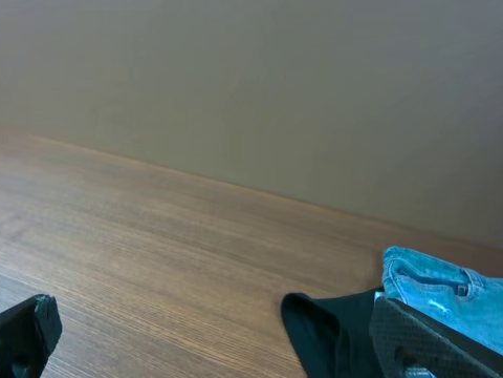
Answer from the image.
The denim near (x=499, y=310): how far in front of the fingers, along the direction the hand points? That'd be 0.196 m.
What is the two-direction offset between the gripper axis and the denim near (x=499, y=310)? It's 0.293 m to the right and 0.189 m down.
